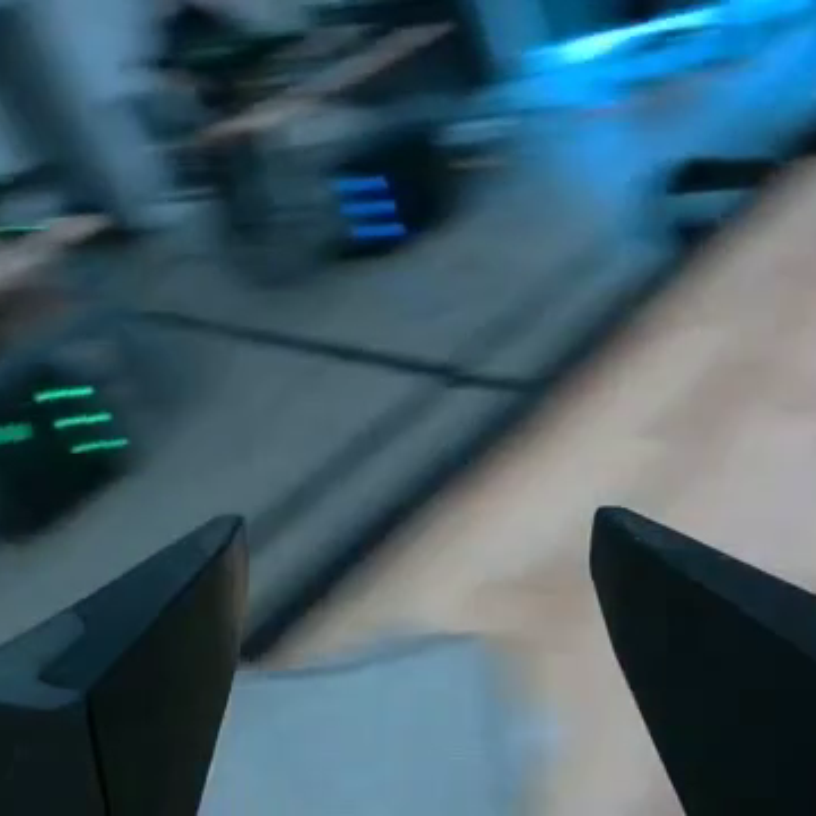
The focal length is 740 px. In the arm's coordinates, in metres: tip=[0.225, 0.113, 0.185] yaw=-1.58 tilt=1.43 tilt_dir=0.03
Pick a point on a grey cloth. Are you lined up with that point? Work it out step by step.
Grey cloth: at (372, 735)
Where the gripper would land, going straight down: below the image
Offset right in the image ≈ -0.065 m
Offset up in the image ≈ 0.126 m
Image right, in the arm's axes = (cos(yaw), sin(yaw)) = (cos(-1.58), sin(-1.58)) = (-0.009, -1.000)
Image up, in the arm's axes = (-sin(yaw), cos(yaw)) = (1.000, -0.009)
Move = offset right · image right + offset up · image up = -0.065 · (-0.009, -1.000) + 0.126 · (1.000, -0.009) = (0.127, 0.064) m
New position = tip + move = (0.225, 0.113) + (0.127, 0.064) = (0.352, 0.177) m
Distance to move = √(0.127² + 0.064²) = 0.142 m
Lined up (within 0.02 m)? 0.142 ≥ 0.02, so no
